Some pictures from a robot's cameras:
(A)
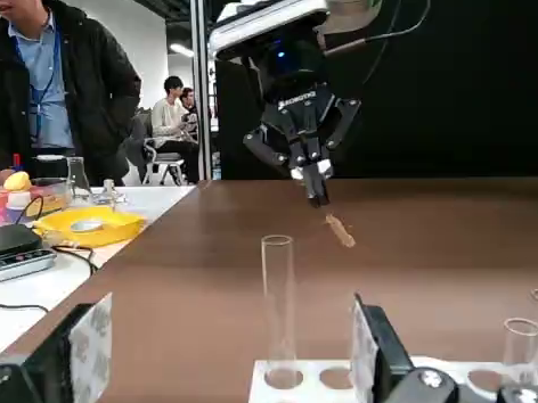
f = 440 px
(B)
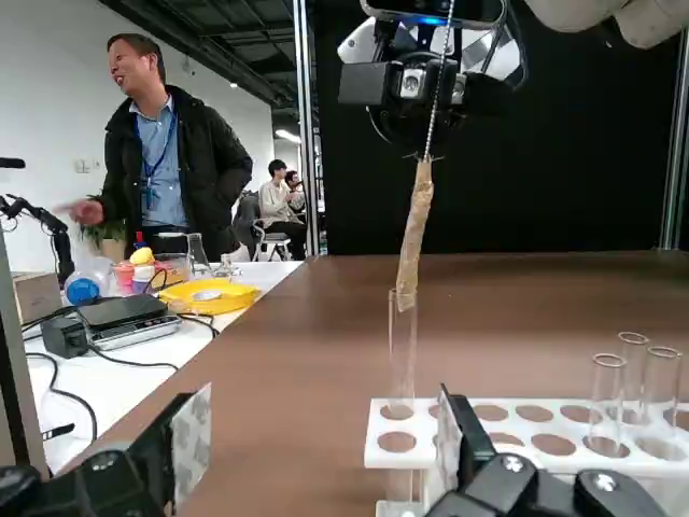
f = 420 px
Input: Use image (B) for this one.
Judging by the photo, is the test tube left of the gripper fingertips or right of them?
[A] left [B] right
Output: B
